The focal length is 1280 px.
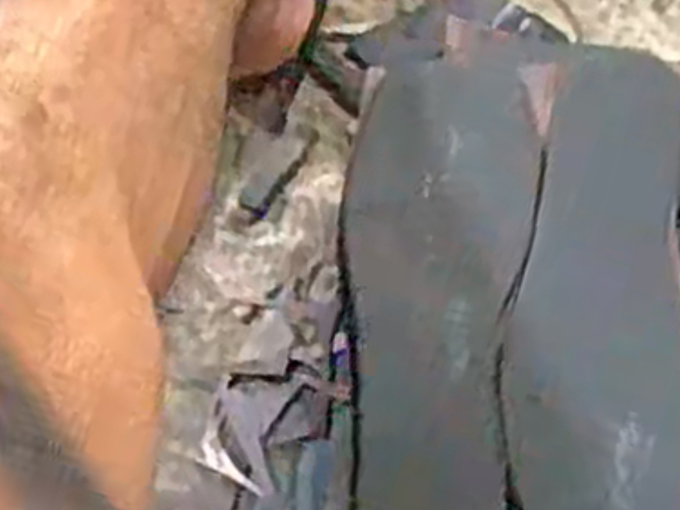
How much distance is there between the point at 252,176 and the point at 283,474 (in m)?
0.15

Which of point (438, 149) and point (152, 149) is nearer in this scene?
point (152, 149)

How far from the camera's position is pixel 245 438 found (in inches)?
24.10

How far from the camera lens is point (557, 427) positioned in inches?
22.17

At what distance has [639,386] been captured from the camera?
0.56m

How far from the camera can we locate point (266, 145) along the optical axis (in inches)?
26.21

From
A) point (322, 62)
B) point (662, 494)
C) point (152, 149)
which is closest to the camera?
point (152, 149)

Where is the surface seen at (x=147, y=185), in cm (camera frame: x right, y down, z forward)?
(-5.5, -2.0, 37.1)

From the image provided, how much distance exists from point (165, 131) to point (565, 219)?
0.25 meters

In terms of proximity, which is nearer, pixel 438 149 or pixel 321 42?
pixel 438 149

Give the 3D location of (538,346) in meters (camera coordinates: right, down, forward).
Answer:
(0.089, 0.041, 0.575)

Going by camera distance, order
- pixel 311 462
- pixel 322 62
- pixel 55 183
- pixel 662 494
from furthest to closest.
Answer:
pixel 322 62, pixel 311 462, pixel 662 494, pixel 55 183

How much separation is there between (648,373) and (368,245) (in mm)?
144

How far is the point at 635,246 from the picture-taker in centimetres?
58.2

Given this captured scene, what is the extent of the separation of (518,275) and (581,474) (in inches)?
3.80

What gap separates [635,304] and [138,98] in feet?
0.91

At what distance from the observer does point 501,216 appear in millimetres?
601

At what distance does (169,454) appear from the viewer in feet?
2.02

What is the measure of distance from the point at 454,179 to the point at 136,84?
0.25 m

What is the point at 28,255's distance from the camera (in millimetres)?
270

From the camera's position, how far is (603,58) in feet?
2.00

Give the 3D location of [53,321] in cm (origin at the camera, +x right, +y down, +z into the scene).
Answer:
(-5.8, 1.3, 26.6)

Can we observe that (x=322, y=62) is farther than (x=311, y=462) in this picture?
Yes
